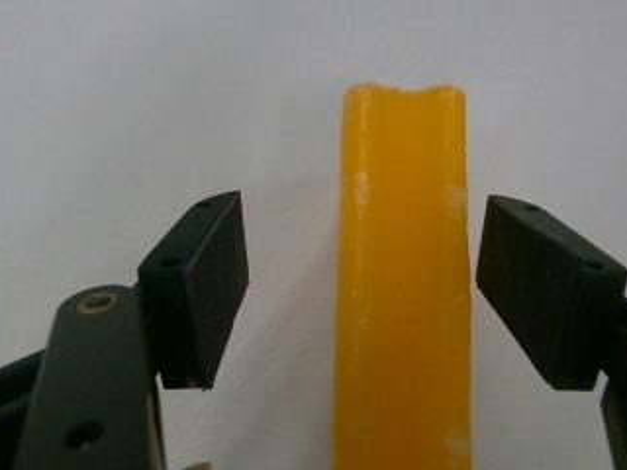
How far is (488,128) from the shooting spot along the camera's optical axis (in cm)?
16.7

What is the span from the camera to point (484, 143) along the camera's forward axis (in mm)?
166

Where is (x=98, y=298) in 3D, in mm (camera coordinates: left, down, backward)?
(39, 12, -78)

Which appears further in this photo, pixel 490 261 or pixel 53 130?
pixel 53 130

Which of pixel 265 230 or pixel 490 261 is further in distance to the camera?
pixel 265 230

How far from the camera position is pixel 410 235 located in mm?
95

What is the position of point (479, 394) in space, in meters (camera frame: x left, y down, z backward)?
(-0.059, 0.057, -0.148)

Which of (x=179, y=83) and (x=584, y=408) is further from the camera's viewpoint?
(x=179, y=83)

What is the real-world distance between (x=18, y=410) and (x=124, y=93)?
5.65 inches

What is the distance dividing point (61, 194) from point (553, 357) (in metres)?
0.177

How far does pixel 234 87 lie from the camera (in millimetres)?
176

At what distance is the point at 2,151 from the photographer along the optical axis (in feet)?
0.579

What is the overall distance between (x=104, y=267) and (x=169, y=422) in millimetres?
62

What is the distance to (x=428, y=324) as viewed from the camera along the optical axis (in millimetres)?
90

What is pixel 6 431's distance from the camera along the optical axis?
0.067 meters

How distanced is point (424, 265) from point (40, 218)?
0.500ft

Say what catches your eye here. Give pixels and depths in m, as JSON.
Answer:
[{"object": "sponge", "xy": [400, 284], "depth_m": 0.092}]

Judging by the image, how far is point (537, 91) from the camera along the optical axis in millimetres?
168
